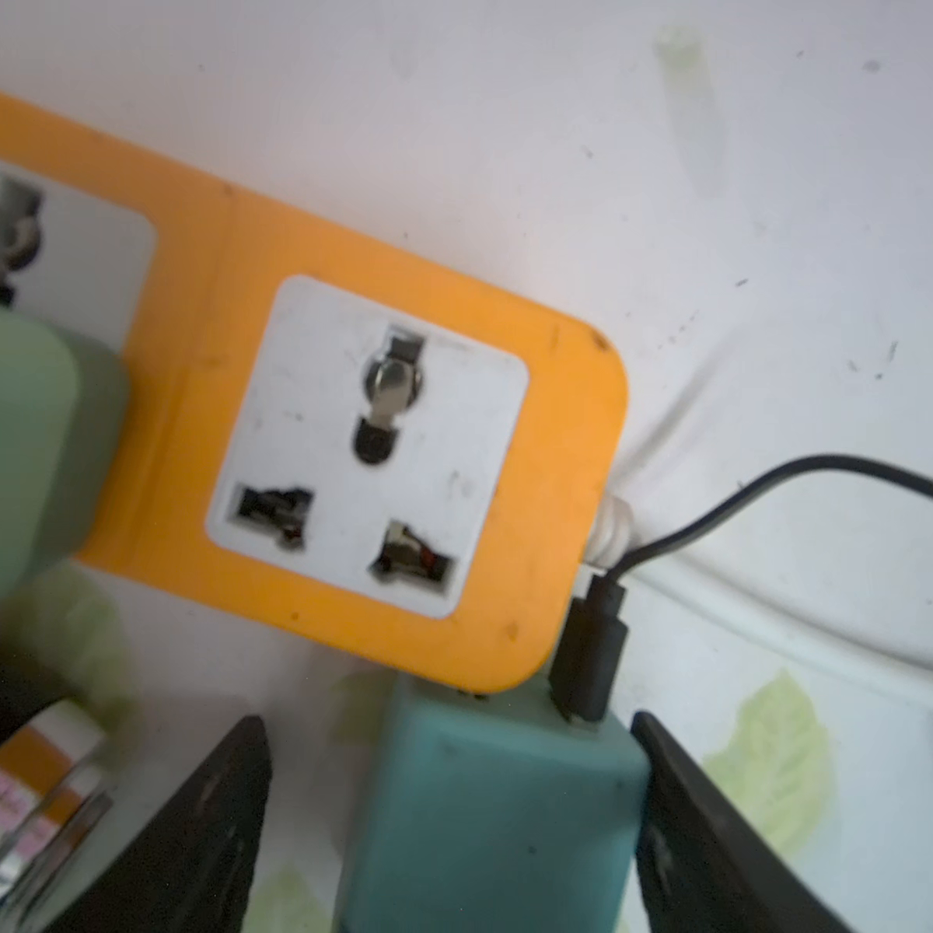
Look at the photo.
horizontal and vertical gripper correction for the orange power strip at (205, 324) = left: 3.1 cm, up: 7.2 cm
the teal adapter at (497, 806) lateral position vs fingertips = right: 0.6 cm
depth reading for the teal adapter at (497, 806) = 7.0 cm
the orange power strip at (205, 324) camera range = 6.6 cm
